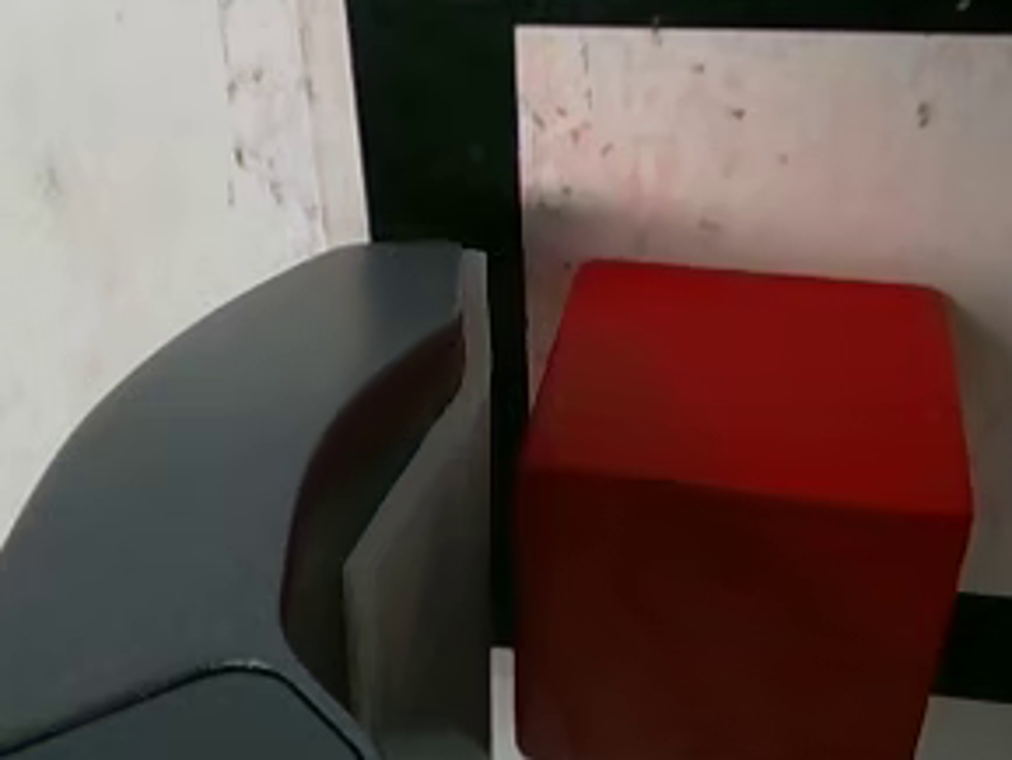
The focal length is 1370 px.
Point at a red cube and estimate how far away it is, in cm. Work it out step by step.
Location: (747, 520)
Edges: (517, 509), (964, 550)
Span in pixels = sqrt((964 - 517)^2 + (550 - 509)^2) = 449 px
Actual span: about 3.9 cm
Depth = focal length * actual span / span in pixels = 1370 * 3.9 / 449 = 11.9 cm
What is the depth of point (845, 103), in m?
0.14
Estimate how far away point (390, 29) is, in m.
0.14
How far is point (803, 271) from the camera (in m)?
0.15
